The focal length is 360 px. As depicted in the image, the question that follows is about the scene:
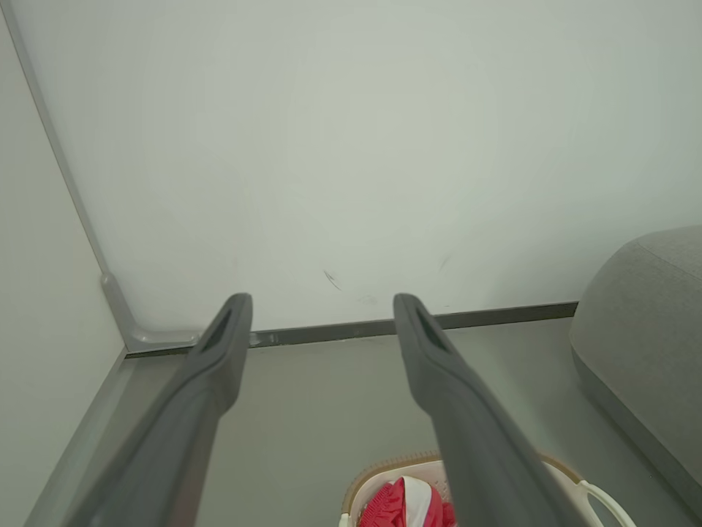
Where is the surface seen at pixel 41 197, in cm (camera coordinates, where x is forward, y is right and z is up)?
(58.8, -54.5, 11.5)

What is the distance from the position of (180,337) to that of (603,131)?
1039mm

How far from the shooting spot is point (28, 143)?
0.567m

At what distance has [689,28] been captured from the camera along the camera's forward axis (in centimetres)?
67.8

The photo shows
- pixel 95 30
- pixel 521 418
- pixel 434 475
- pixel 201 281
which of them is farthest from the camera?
pixel 201 281

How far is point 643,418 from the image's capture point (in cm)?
57.0

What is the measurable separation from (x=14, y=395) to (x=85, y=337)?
191mm

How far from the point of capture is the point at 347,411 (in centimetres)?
74.2

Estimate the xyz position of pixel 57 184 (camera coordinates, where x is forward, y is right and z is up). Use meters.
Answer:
(0.636, -0.556, 0.150)

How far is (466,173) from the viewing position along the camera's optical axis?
77.6cm

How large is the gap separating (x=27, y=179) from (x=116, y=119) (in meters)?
0.188

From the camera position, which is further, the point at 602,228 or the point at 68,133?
the point at 602,228

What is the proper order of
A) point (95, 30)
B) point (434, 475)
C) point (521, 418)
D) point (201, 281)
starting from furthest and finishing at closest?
point (201, 281), point (521, 418), point (95, 30), point (434, 475)

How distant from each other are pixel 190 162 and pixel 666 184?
1.057 meters

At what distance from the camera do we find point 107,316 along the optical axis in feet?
2.459

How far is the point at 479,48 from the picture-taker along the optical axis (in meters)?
0.663

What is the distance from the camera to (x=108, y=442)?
66.6cm

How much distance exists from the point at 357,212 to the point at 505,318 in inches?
19.62

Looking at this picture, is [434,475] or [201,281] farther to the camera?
[201,281]

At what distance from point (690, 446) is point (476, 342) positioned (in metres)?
0.447

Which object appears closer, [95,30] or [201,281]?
[95,30]

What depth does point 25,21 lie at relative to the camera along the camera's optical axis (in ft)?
1.816

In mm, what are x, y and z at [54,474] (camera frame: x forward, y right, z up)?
(560, -493, -353)
